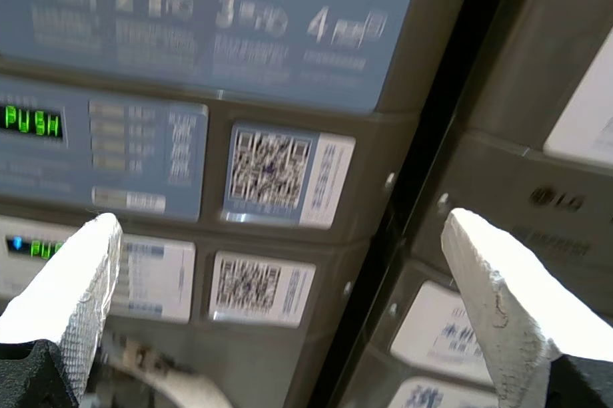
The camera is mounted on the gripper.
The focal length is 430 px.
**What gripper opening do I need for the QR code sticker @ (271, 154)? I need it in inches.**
2.4 in

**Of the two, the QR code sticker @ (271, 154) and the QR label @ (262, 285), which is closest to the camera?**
the QR code sticker

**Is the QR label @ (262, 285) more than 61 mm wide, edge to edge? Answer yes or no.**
yes

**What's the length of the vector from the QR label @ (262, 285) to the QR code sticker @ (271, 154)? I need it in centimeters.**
14.6 cm

